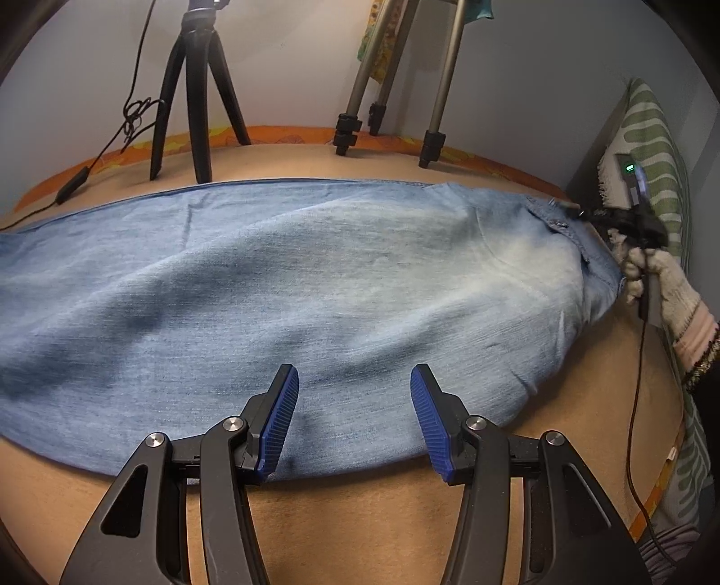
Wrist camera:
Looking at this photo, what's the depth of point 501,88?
Roughly 30.1 centimeters.
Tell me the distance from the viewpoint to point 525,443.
The camera is 6.4 centimeters from point 525,443.
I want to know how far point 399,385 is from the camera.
Maybe 14.2 centimeters.
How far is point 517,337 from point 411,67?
The distance is about 36.3 centimeters.
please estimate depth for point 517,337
15.6 centimeters.
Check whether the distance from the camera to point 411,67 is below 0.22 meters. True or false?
false
